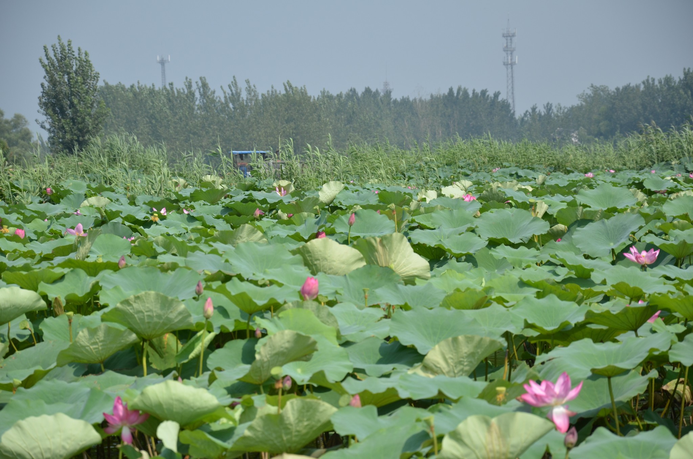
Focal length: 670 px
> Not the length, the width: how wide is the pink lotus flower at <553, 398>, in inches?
~7.9 inches
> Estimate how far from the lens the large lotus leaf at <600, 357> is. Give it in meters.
~2.792 meters
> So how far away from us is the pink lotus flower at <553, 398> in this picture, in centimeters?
~238.1 centimeters
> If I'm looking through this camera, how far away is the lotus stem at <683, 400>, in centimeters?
~286.3 centimeters
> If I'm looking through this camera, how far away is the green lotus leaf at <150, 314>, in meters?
~2.865 meters
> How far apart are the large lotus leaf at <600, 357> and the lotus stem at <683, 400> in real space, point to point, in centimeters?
~43.2 centimeters
